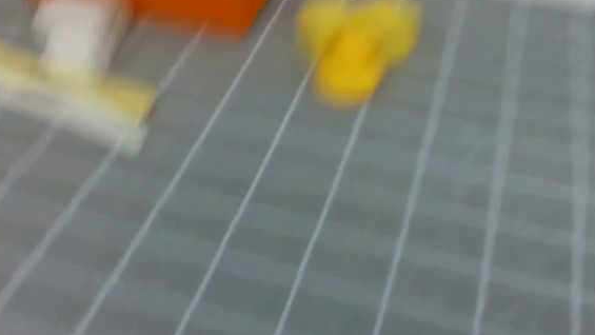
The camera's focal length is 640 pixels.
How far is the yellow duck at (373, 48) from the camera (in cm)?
50.2
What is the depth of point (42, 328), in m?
0.342
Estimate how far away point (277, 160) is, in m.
0.431
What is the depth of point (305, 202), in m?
0.406
